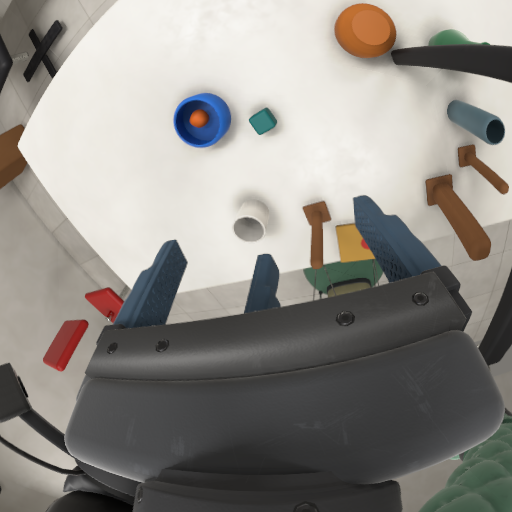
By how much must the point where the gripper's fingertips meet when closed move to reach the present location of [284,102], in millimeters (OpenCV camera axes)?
(49, -277, 264)

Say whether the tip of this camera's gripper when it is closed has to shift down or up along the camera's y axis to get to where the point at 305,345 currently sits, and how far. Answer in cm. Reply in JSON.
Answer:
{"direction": "down", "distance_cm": 3.6}

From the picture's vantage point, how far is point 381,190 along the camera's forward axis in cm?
49.5

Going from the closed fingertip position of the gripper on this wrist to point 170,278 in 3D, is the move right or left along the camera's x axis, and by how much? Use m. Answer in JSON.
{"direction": "left", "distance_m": 0.054}

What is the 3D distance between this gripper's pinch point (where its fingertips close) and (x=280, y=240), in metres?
0.50

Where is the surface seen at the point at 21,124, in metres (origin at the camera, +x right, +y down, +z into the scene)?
(-1.978, -1.109, 1.251)

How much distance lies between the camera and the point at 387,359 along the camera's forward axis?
45 millimetres

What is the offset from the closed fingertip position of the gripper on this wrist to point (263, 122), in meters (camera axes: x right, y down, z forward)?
(0.008, -0.229, 0.264)

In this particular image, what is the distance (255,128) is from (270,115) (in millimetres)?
38

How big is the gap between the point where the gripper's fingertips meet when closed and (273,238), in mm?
500

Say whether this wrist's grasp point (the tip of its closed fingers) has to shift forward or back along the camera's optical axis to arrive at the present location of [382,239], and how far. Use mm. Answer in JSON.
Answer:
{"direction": "back", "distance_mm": 50}

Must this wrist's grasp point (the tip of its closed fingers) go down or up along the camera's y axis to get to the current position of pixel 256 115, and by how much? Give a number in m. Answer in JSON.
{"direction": "up", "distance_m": 0.241}

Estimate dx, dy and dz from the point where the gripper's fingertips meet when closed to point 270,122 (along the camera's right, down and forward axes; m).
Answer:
(0.021, -0.228, 0.262)

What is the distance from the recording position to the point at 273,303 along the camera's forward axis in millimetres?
149

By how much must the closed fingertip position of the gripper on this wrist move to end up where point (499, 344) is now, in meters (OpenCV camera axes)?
(0.301, 0.126, 0.045)

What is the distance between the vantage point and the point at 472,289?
1.57m

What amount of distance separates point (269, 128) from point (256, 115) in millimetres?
34

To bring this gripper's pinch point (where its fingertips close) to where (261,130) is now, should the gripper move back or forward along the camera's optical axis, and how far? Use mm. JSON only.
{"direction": "forward", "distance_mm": 276}

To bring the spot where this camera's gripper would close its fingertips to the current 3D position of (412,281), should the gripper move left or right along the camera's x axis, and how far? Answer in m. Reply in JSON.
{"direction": "right", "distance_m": 0.037}

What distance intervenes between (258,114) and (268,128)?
32 mm
